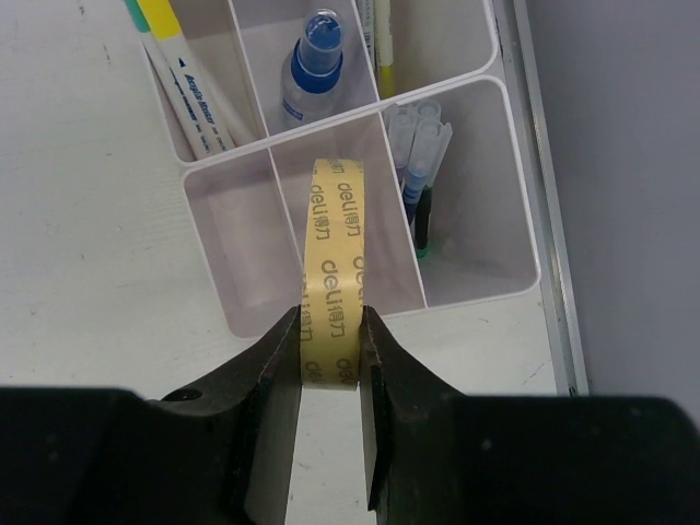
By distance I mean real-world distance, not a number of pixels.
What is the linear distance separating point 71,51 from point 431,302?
0.27 meters

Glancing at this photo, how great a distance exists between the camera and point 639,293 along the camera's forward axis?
1.063 ft

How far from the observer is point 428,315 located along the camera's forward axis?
32.6cm

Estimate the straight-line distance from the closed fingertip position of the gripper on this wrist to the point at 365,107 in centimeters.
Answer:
9.8

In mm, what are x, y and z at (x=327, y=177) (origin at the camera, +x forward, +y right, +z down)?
(143, -8, -30)

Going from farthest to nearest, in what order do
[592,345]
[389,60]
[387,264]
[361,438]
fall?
[592,345] > [361,438] > [389,60] > [387,264]

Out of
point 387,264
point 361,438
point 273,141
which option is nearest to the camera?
point 273,141

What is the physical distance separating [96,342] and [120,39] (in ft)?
0.65

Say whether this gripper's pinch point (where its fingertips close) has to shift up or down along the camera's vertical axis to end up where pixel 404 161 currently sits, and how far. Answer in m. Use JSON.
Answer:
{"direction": "up", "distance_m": 0.067}

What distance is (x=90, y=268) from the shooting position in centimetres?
28.0

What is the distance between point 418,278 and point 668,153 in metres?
0.20

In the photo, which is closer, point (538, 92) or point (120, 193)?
point (120, 193)

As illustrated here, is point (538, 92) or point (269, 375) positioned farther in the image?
point (538, 92)

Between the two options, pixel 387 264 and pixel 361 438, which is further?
pixel 361 438

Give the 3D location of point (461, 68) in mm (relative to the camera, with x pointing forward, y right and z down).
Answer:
(199, 52, -94)

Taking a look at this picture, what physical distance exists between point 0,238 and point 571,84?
42.0 cm

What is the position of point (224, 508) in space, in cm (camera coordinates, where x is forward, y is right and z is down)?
(6.6, -2.0, 3.7)

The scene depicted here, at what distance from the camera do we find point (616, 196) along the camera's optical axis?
320 mm

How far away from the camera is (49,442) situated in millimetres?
32

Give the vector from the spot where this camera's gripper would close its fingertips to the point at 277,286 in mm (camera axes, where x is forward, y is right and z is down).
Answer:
(150, -45, -5)

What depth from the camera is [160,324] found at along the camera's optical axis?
0.29 m

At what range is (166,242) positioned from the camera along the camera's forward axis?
287mm

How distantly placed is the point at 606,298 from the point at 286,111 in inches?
11.73

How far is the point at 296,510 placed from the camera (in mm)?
322

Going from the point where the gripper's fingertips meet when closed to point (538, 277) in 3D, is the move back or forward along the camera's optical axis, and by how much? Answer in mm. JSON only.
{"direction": "forward", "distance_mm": 37}

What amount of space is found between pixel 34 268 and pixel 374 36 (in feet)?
0.84

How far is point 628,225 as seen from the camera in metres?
0.32
